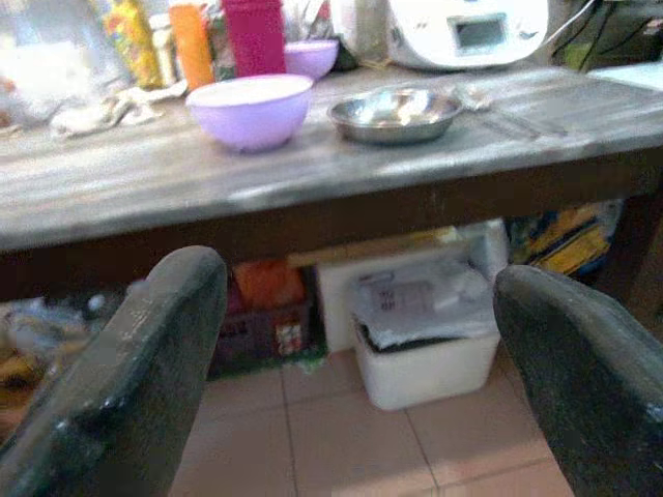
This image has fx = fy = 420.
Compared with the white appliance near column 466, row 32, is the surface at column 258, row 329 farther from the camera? Yep
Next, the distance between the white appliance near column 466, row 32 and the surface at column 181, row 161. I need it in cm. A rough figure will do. Around 57 cm
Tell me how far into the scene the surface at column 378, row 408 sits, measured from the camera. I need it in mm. Around 1021 mm
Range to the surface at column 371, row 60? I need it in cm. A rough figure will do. Around 93 cm
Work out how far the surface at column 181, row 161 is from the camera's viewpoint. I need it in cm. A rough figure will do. Around 49 cm
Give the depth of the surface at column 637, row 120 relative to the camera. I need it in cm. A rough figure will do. Around 49 cm
